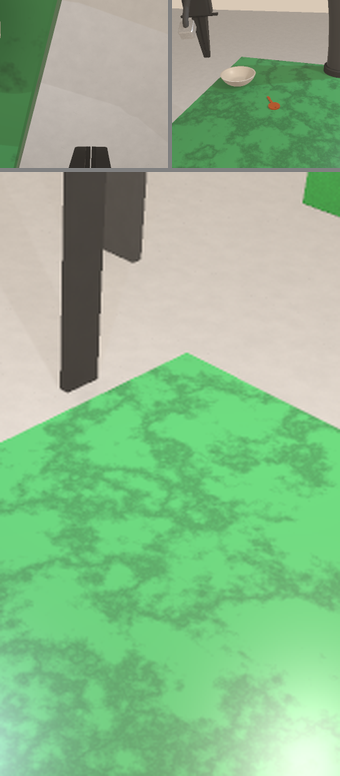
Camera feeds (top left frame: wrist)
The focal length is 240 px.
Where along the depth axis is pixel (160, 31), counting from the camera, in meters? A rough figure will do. 0.91 meters
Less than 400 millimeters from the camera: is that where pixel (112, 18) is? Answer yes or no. no
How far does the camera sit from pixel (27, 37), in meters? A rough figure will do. 0.17 meters
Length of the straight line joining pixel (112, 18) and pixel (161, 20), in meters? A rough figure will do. 0.18 meters
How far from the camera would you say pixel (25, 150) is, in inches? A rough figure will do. 51 inches
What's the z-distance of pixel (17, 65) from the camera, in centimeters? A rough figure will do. 18 centimeters
